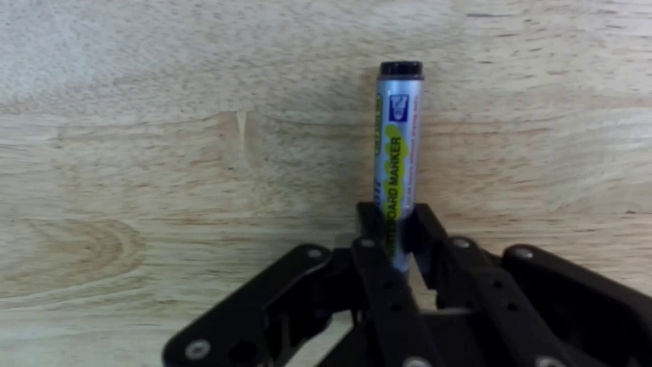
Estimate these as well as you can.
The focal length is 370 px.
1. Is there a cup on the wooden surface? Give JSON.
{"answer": "no"}
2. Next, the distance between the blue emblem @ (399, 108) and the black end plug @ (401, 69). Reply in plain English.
I'd say 0.014 meters.
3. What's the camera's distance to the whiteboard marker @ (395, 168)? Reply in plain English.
Maybe 0.150 meters.
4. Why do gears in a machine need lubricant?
Lubricant reduces friction and wear between the gear teeth and helps carry away heat.
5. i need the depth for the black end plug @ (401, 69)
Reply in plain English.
The camera is 0.138 meters from the black end plug @ (401, 69).
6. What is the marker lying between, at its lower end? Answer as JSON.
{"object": "marker", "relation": "between", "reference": "the black gripper fingers"}
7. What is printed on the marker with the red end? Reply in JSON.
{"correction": "The visible end of the marker is black, not red.", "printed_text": "BOARD MARKER is readable"}
